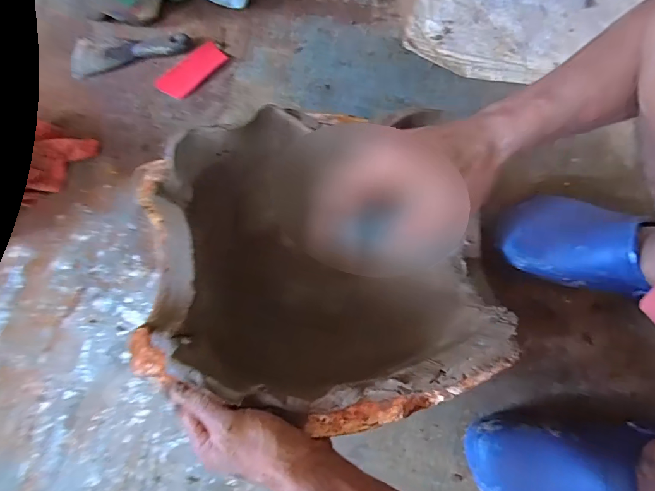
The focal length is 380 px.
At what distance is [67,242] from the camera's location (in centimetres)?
51.9

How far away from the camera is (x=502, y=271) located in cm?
50.4

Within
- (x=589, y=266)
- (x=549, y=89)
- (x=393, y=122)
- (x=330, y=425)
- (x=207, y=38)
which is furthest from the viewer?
(x=207, y=38)

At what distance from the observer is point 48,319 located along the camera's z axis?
0.491 meters

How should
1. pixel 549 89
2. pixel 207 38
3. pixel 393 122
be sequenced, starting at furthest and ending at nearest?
pixel 207 38 → pixel 393 122 → pixel 549 89

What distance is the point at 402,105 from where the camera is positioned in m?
0.560

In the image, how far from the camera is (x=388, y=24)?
60.1 centimetres

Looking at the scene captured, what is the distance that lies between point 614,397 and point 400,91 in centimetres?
48.0

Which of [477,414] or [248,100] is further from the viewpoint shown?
[248,100]

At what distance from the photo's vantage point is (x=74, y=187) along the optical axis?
0.535 meters

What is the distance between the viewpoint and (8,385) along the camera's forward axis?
1.548 ft

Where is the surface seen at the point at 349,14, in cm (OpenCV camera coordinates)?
(3.5, -36.7, 61.2)

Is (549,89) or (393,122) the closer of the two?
(549,89)

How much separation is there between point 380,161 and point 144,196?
23.3 centimetres

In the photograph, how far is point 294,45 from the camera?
59.6cm

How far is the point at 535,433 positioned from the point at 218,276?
362mm

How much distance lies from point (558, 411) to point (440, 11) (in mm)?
587

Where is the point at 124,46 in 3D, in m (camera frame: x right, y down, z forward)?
(-0.316, -0.311, 0.600)

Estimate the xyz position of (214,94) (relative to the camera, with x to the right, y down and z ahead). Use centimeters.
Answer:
(-17.0, -22.7, 57.7)

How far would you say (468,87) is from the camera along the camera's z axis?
0.566 meters

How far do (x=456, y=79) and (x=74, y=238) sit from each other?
587 mm

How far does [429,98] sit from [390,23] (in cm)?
14.7

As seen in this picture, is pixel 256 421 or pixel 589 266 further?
pixel 589 266
